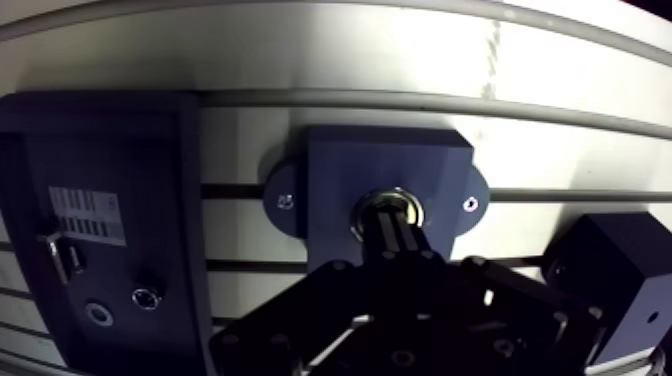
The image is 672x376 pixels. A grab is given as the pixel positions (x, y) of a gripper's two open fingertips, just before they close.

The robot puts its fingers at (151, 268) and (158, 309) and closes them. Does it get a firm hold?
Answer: Yes

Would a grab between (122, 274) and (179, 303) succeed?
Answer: Yes

